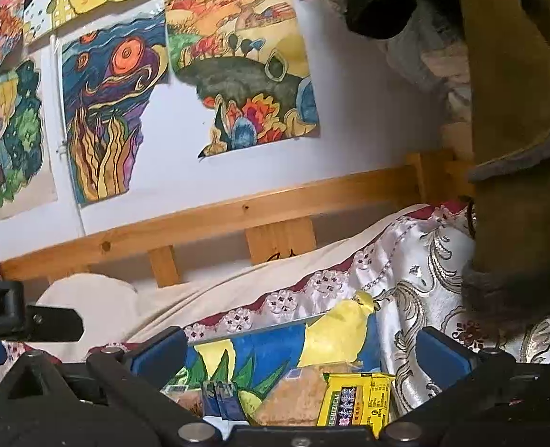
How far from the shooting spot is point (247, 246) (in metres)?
0.616

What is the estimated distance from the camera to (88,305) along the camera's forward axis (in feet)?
1.788

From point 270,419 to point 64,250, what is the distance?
1.873ft

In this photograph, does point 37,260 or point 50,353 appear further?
point 37,260

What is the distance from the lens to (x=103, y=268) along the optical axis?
0.622 metres

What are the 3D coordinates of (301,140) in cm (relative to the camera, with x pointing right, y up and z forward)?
(4.8, 15.4, 64.6)

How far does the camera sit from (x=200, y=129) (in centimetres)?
64.4

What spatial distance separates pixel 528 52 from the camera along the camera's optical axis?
0.187 metres

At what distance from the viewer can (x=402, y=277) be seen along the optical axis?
372 mm

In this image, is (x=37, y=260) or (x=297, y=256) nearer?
(x=297, y=256)

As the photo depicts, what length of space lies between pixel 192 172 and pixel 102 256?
0.234m

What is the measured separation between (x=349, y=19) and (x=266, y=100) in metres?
0.343

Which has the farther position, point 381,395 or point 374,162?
point 374,162

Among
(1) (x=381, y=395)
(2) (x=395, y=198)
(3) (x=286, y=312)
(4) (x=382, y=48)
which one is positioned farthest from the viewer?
(2) (x=395, y=198)

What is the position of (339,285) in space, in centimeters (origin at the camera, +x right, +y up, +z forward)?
(8.5, -8.3, 46.5)

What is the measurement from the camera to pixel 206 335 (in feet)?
1.540

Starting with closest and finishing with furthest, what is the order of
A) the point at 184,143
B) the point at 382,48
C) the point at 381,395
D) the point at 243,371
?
the point at 381,395
the point at 243,371
the point at 382,48
the point at 184,143

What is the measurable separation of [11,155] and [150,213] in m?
0.395

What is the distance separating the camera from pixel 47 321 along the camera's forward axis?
0.493ft

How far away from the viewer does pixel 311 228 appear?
23.95 inches

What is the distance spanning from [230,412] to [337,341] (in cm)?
15.7

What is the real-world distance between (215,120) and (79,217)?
34.8 centimetres

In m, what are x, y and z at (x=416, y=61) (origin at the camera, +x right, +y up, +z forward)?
(0.179, 0.214, 0.403)
